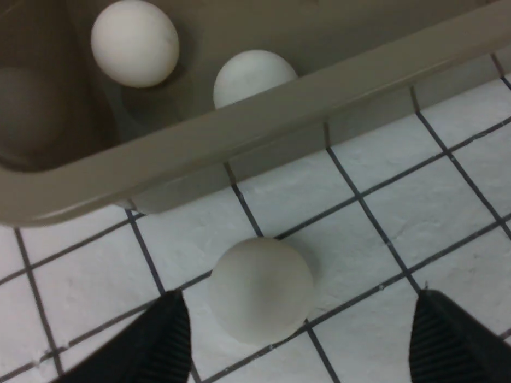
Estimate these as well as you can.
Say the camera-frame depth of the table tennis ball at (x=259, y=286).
Seen from the camera, the table tennis ball at (x=259, y=286) lies at a depth of 182 mm.
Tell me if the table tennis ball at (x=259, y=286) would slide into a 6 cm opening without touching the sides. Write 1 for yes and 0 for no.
1
